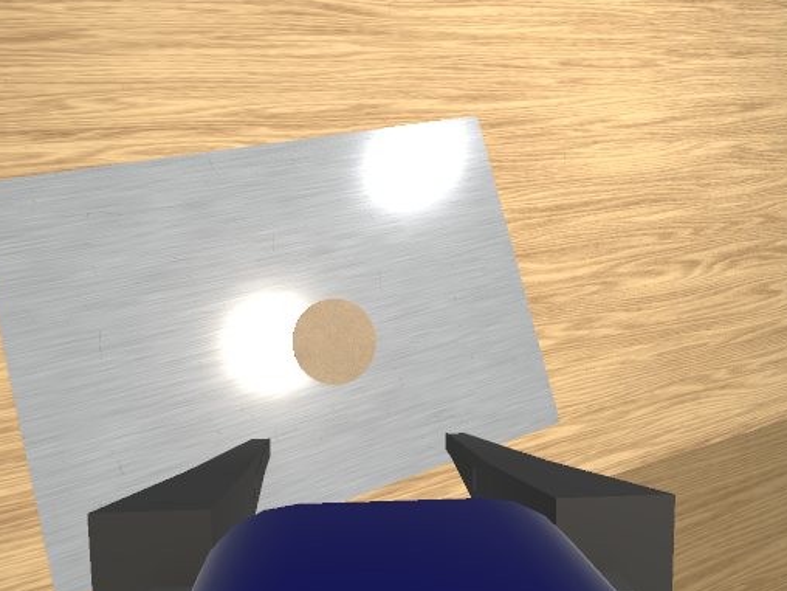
Moving straight along its axis, the tool tip reaches the level of the coaster at (333, 342) after 292 mm.
The z-distance from the camera to pixel (124, 228) is 415 mm.
To face pixel (124, 228) head-on, the hand should translate 218 mm left and 110 mm up.
The fingertips would draw even with pixel (104, 377) after a forward move of 244 mm.
The distance separating pixel (316, 369) from the fingertips is 287 mm.
The arm's lateral step to align the jaws with the coaster at (333, 342) is 5 mm left.
The left/right displacement of pixel (104, 377) relative to the tool tip is 229 mm left.
